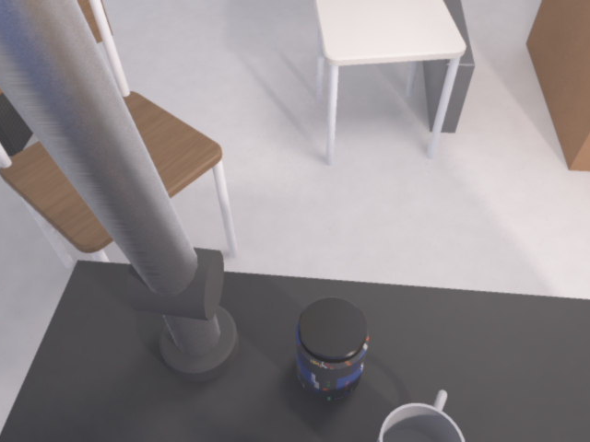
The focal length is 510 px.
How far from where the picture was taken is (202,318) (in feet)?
1.77

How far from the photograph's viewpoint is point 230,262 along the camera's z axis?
5.368ft

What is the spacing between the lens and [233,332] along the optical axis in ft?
2.17

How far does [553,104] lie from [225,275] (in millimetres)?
1783

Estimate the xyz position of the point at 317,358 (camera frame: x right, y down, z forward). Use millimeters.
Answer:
(24, 151, 558)

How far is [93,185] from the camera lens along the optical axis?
1.132 ft

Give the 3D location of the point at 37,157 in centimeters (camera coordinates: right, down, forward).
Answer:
(-67.0, -16.6, 129.8)

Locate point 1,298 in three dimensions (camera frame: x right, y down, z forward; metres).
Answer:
(-0.921, 0.244, 1.562)

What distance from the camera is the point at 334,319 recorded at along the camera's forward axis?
577mm

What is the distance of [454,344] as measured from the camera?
2.251 ft

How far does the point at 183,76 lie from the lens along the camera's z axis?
2.29m

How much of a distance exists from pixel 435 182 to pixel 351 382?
4.436 feet

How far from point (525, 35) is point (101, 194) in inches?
101.08

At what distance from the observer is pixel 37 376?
66.4 centimetres

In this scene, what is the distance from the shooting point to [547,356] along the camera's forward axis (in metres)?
0.67

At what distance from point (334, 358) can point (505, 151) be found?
5.364 ft

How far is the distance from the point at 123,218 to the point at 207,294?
17.2 centimetres

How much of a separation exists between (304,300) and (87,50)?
51.8 cm
